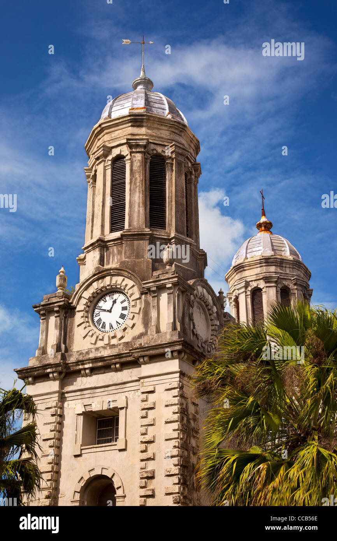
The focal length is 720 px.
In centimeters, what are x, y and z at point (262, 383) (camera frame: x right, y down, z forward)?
(239, 285, 1830)

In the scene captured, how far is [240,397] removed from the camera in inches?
729

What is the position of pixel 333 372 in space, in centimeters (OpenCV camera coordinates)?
(395, 245, 1731)

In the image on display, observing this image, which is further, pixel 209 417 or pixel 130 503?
pixel 130 503

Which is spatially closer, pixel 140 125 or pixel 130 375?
pixel 130 375

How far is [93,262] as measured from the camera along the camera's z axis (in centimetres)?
3231

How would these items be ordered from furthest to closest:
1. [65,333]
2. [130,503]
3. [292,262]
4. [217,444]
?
[292,262] → [65,333] → [130,503] → [217,444]

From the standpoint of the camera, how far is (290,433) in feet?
58.7

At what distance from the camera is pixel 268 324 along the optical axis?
19438mm

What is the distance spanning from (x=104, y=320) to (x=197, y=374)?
35.8 ft

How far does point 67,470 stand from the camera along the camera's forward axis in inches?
1094

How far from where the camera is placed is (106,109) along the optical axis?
36500 millimetres

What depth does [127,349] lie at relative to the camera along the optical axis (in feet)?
94.0

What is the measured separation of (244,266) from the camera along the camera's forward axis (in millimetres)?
45500

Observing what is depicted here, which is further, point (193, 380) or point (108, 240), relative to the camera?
point (108, 240)

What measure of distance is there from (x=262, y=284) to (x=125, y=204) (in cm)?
1482

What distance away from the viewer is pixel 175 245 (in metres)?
31.9

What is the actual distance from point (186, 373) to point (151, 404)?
185cm

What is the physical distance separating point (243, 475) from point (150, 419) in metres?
10.0

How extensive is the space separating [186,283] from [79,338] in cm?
508

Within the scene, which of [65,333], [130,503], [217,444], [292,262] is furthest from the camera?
[292,262]

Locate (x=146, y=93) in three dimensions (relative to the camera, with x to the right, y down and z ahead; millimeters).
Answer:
(-1113, -8955, 36562)

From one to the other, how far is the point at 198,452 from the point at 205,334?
633cm
